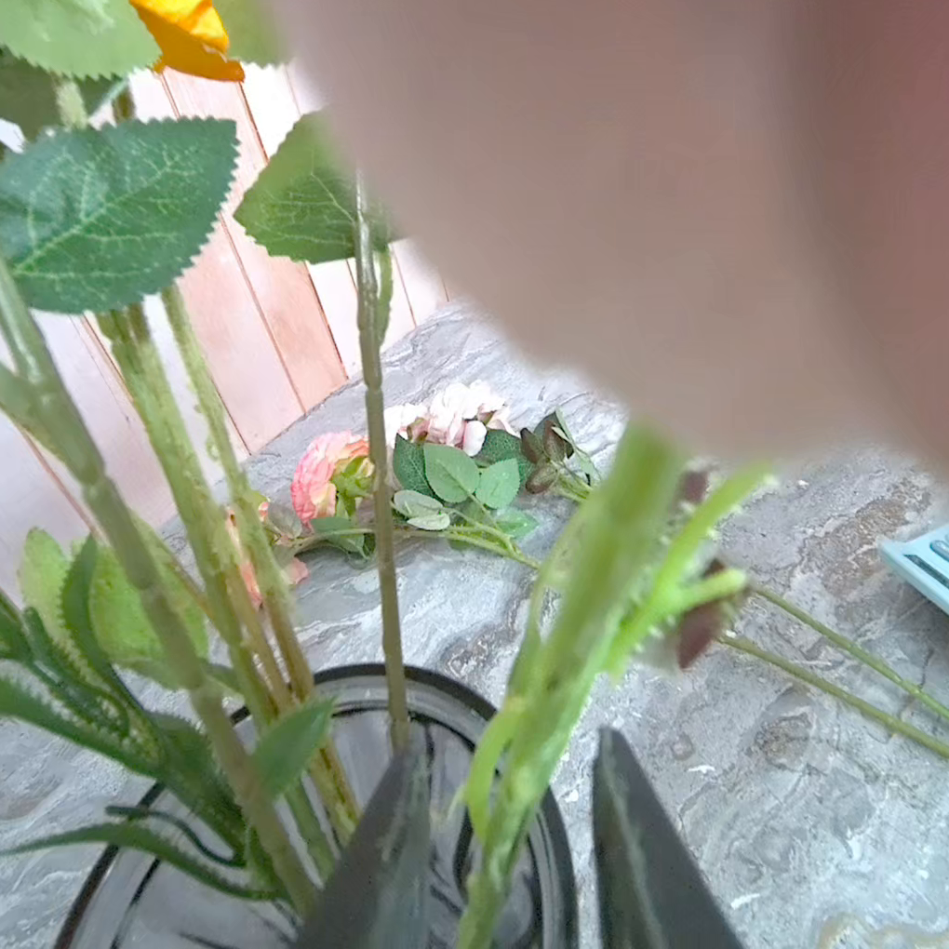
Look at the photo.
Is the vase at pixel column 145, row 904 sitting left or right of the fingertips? Left.
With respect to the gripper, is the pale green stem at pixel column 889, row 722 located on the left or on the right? Right.
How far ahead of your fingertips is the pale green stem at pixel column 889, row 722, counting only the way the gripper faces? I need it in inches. 6.1 in.
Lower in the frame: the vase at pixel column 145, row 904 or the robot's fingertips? The vase at pixel column 145, row 904.
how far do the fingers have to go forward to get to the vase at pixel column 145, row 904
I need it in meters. 0.008 m.
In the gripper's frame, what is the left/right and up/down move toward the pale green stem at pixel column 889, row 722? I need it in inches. 7.7 in right, 7.6 in down.
